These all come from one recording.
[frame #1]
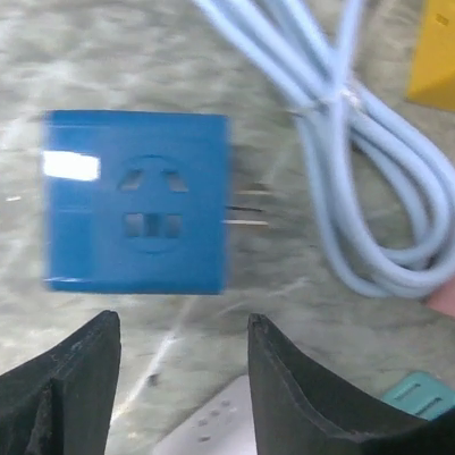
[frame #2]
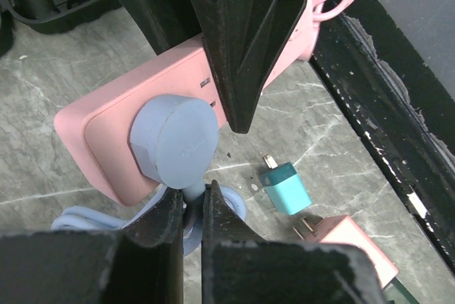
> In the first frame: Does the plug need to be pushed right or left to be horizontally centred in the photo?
right
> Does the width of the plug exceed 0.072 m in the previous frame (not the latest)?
No.
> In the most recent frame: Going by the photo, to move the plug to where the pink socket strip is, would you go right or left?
left
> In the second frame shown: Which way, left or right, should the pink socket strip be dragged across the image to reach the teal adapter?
right
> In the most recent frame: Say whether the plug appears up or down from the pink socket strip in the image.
down
